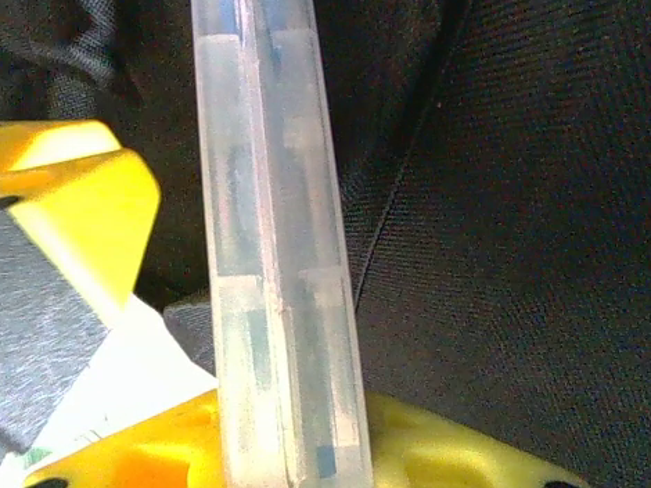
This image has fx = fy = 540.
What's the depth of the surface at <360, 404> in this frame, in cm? 6.7 centimetres
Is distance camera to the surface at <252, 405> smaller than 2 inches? No
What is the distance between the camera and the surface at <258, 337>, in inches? 2.7 inches
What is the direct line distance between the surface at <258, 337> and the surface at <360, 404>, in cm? 1.5 centimetres
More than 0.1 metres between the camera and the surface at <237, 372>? No
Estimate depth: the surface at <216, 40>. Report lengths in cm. 7.8 centimetres
